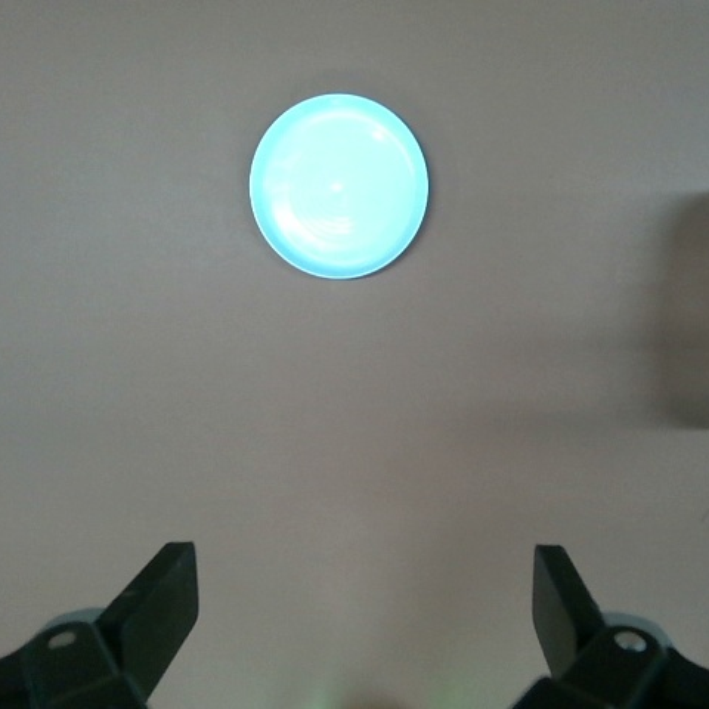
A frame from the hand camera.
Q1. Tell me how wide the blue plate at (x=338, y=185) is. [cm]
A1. 18 cm.

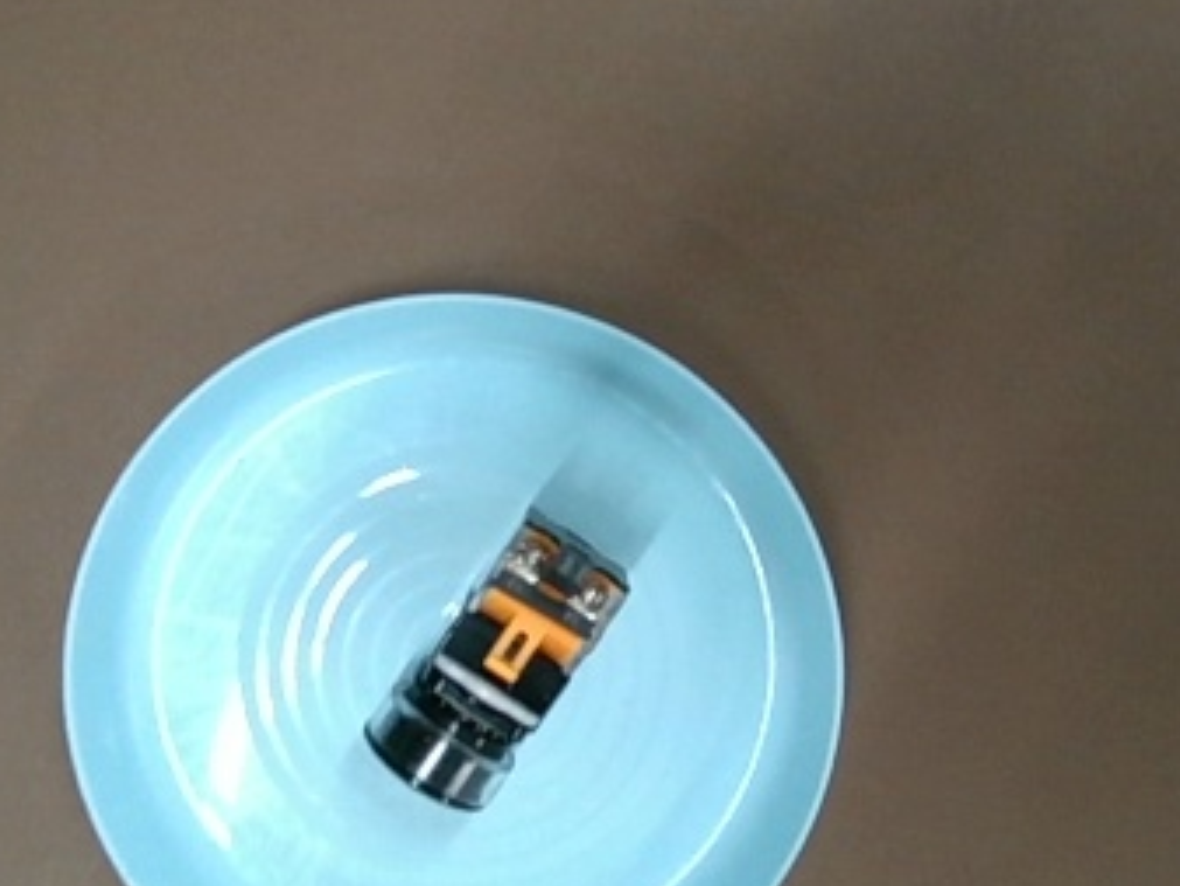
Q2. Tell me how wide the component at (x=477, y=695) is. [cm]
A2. 3 cm.

